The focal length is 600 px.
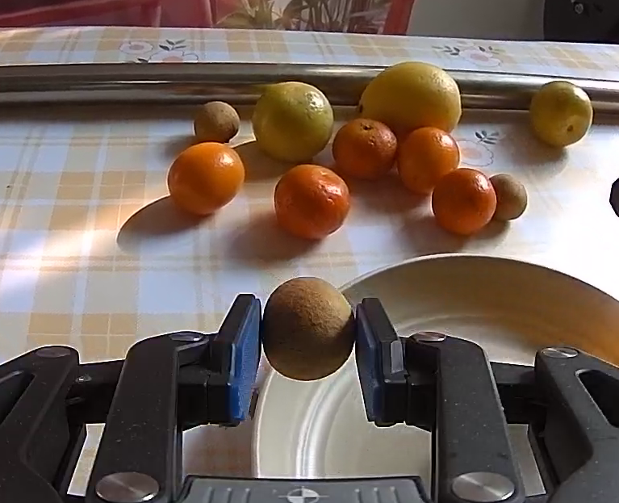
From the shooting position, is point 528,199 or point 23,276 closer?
point 23,276

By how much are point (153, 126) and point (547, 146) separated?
10.76 inches

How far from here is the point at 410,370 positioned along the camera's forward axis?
0.109 m

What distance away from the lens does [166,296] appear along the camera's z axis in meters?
0.270

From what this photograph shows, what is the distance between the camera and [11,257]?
27.2 centimetres

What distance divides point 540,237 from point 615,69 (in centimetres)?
32.0

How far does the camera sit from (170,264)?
285 millimetres

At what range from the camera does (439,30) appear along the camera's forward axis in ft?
4.955

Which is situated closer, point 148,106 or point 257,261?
point 257,261

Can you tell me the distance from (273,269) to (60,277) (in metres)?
0.103

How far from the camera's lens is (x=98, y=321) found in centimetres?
25.4

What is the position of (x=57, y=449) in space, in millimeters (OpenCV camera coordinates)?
(-36, 30, 80)

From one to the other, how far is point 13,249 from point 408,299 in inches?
7.51

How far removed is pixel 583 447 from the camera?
0.072m

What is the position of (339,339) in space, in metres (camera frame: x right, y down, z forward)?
(0.007, 0.021, 0.140)

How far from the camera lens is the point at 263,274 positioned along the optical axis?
0.947 ft

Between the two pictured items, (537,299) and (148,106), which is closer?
(537,299)

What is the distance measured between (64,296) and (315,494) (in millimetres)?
225

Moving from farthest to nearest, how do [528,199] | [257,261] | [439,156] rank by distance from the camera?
1. [528,199]
2. [439,156]
3. [257,261]

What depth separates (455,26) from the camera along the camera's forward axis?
1509 mm

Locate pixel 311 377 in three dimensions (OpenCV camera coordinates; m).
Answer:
(0.000, 0.030, 0.144)

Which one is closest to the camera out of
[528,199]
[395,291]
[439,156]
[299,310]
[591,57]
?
[299,310]

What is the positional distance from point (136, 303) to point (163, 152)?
0.117m
